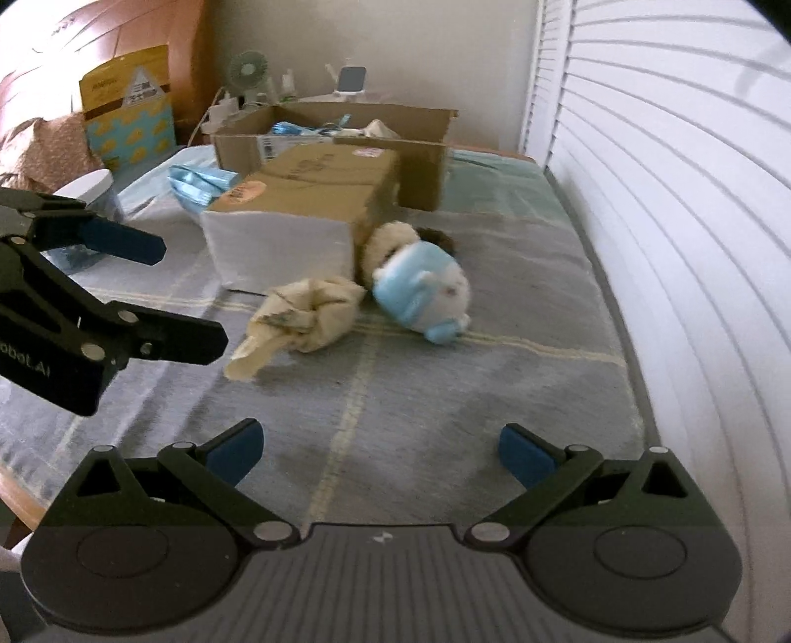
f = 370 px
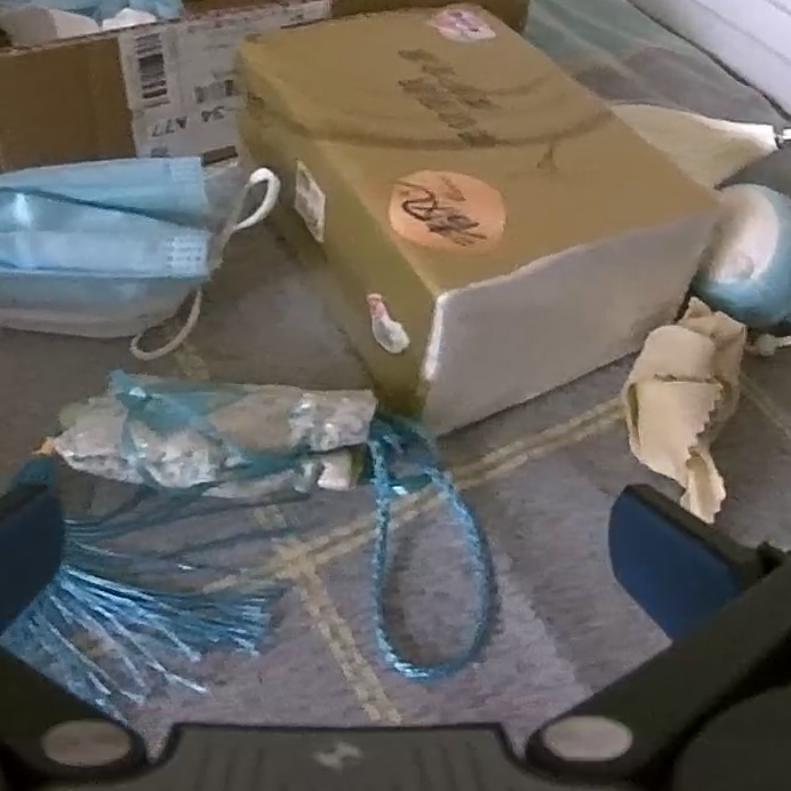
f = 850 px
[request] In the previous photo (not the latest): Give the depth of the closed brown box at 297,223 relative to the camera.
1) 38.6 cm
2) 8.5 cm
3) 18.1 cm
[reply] 3)
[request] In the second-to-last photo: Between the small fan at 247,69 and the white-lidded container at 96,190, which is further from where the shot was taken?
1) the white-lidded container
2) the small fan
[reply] 2)
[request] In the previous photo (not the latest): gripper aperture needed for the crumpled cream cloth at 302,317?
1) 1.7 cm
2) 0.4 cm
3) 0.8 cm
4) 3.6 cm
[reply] 4)
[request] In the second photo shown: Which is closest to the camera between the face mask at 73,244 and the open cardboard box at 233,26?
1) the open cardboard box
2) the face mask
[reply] 2)
